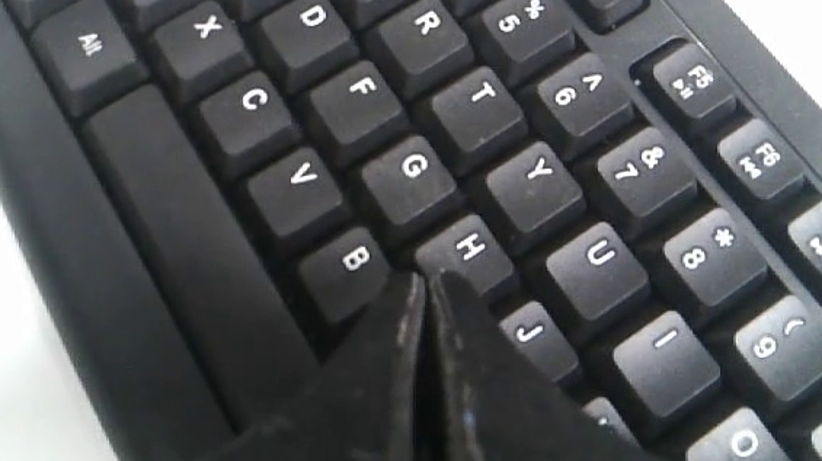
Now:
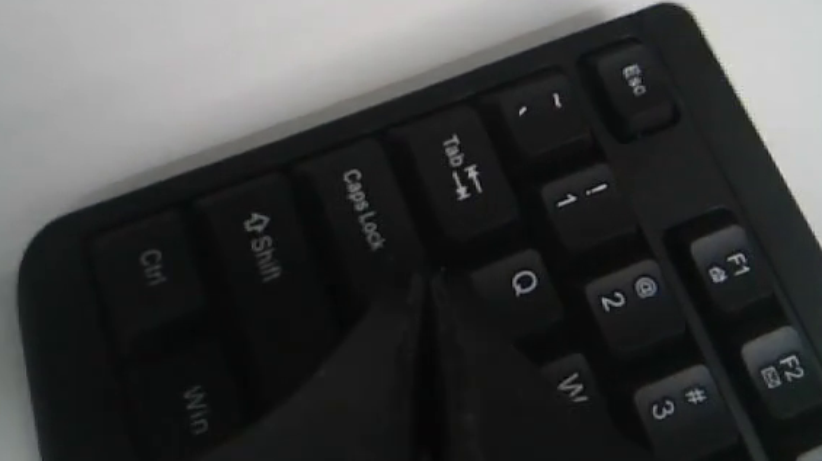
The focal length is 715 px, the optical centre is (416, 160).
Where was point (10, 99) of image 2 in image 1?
out of view
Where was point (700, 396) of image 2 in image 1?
out of view
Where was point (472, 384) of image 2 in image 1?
on the gripper
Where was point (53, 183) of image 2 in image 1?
out of view
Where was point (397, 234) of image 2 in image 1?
out of view
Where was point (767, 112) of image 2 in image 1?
out of view
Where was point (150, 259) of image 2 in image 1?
out of view
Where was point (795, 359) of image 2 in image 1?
out of view
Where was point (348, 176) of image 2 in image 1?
out of view
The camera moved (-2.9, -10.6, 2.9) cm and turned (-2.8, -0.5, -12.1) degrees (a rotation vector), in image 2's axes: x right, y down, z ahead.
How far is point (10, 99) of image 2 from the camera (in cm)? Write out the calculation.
In image 1: out of view, so can't triangulate
Depth ≈ 14.7 cm
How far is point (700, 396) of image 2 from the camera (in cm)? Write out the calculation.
In image 1: out of view, so can't triangulate
Depth ≈ 12.1 cm
